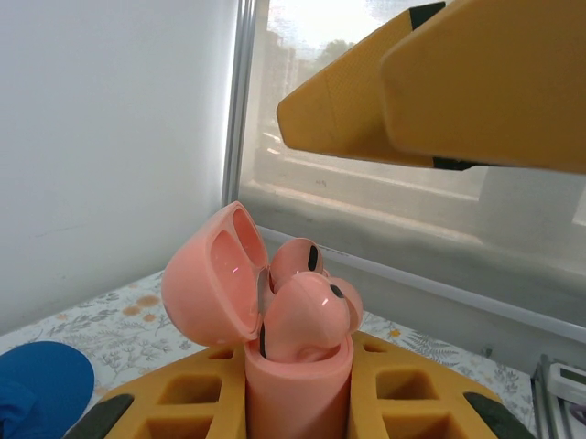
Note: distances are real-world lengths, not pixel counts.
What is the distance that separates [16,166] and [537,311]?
927 millimetres

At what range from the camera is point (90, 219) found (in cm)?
64.5

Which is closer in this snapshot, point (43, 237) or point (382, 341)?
point (382, 341)

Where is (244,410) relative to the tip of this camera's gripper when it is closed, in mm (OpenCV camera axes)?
(-11, 3, -23)

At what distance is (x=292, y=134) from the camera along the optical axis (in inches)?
4.86

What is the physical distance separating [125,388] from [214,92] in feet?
2.724

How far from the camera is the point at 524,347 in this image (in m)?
0.706

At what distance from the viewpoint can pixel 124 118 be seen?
2.121 feet

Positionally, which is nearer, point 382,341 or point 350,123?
point 382,341

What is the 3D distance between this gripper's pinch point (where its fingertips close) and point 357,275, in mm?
783

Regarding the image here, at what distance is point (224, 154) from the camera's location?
892 mm

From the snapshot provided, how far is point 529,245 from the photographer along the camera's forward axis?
67.1cm

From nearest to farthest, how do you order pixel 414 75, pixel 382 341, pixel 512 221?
pixel 414 75, pixel 382 341, pixel 512 221

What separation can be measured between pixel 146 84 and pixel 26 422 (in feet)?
1.799

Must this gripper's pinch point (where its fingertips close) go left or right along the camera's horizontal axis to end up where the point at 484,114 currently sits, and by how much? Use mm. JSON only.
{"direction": "right", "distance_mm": 26}

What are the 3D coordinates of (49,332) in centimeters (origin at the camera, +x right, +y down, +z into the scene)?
(-36.8, 17.3, 54.8)

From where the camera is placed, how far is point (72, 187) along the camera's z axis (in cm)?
60.2

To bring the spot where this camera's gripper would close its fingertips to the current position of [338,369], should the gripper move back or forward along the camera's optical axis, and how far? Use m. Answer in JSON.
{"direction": "back", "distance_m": 0.030}

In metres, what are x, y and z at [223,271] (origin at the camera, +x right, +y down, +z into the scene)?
(-0.013, 0.010, 0.073)

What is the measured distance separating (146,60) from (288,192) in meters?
0.420

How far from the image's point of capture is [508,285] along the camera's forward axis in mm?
702

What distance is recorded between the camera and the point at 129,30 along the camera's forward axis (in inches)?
24.08

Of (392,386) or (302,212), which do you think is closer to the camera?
(392,386)

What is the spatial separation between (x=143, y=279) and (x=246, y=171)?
37.1 centimetres

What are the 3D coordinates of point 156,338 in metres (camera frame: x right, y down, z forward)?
(-0.211, 0.189, 0.570)

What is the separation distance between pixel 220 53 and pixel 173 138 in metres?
0.225

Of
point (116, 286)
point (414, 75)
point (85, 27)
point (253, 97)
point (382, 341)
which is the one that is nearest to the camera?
point (414, 75)
